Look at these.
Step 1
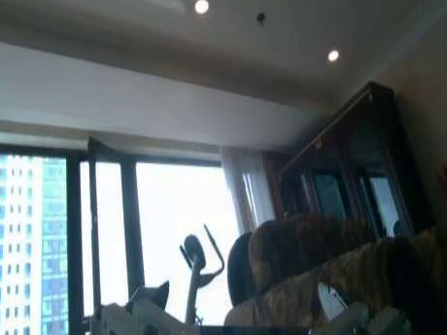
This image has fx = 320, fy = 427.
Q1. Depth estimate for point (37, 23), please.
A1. 2.52 meters

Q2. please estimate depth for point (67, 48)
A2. 2.57 meters

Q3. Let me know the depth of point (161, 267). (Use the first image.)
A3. 3.50 meters

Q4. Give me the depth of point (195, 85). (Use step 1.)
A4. 3.08 meters

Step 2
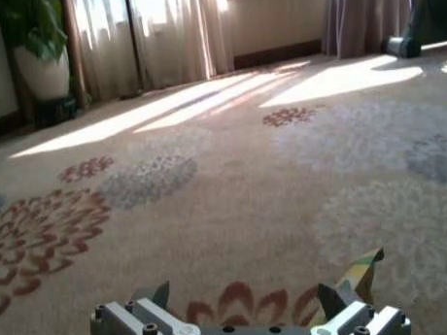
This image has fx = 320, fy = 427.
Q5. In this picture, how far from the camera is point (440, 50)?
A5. 1.81 meters

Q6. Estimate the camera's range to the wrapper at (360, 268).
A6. 0.40 meters

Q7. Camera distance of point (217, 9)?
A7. 2.65 meters

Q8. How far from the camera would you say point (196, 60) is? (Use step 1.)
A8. 3.12 meters

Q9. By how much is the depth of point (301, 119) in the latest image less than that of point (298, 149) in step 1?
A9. 3.35 meters

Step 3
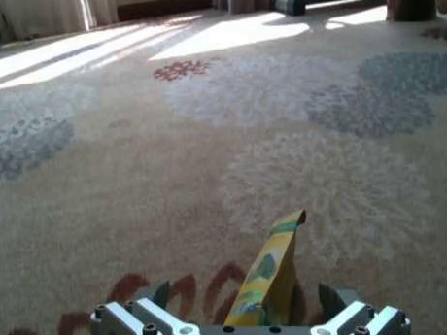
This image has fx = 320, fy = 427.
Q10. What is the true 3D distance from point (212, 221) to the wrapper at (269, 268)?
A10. 0.17 meters

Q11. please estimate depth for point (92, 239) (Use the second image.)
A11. 0.73 meters

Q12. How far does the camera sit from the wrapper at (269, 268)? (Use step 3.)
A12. 0.31 meters

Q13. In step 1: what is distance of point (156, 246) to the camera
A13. 3.55 meters

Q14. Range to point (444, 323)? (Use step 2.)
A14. 0.38 meters

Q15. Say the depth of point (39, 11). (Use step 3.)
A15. 2.26 meters

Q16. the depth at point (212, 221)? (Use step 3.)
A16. 0.47 meters

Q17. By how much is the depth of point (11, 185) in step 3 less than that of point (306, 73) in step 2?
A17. 1.38 meters

